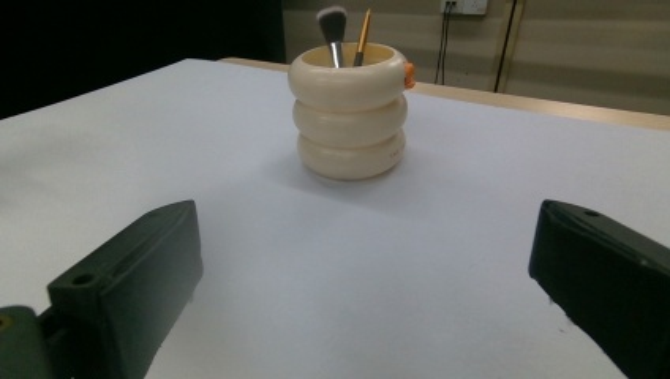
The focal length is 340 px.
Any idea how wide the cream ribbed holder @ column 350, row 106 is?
about 3.8 inches
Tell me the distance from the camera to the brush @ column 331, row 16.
about 11.8 inches
